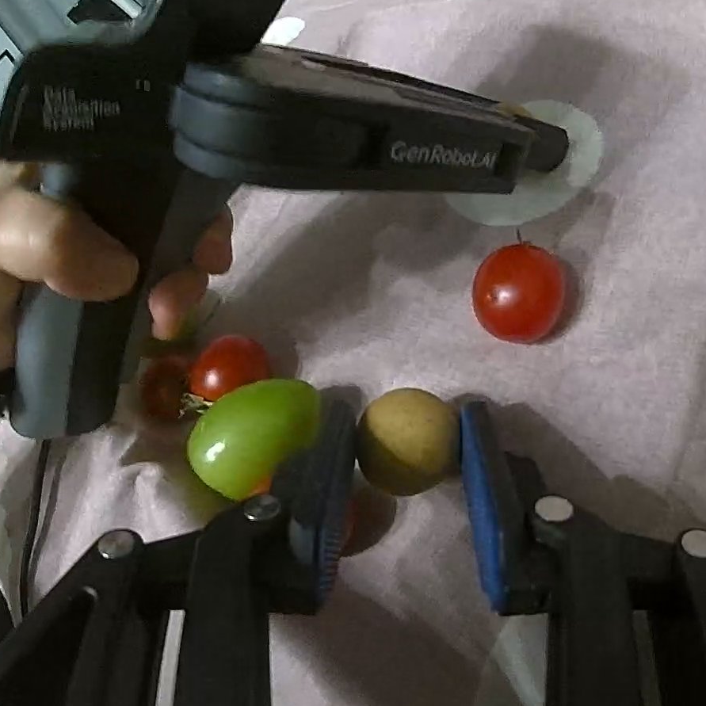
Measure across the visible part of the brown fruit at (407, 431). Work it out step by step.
Actual size ≈ 2.6 cm
Edge pixels: (407, 387), (407, 496)
Size in pixels = 496 - 387 = 109 px
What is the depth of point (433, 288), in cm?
17.0
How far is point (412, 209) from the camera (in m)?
0.198
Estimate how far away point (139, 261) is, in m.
0.098
